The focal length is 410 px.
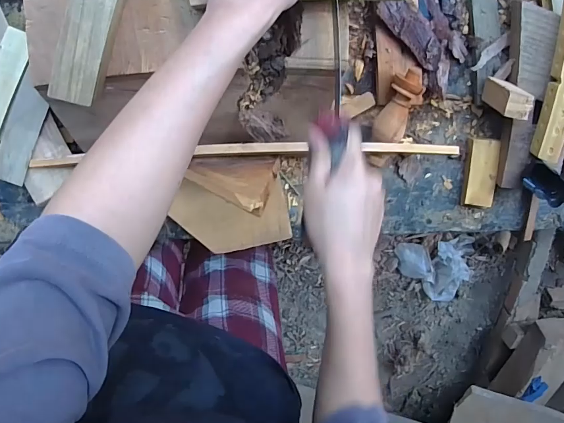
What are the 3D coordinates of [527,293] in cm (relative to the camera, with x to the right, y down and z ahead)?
(102.1, 30.9, 141.8)

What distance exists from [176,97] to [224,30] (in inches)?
2.59

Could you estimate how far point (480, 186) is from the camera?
61.1cm

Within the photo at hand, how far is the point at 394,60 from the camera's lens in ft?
1.702

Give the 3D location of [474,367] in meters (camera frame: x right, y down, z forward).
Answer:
(1.007, 0.760, 1.784)

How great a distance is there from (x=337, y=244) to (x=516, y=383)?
150.2cm

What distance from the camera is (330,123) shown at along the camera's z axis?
0.356 meters

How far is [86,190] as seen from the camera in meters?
0.211

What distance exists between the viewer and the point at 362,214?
0.350 meters

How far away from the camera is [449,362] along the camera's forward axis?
1.711 meters

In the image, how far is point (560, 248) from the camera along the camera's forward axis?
1.464 meters

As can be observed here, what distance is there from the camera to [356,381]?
14.01 inches

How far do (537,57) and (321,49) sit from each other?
390 mm

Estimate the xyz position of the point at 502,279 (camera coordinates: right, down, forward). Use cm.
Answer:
(95.7, 27.1, 153.6)

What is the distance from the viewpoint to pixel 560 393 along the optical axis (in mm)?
1401

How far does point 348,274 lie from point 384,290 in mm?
1198

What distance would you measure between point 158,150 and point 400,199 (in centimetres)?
46.8

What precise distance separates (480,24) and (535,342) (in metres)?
1.307
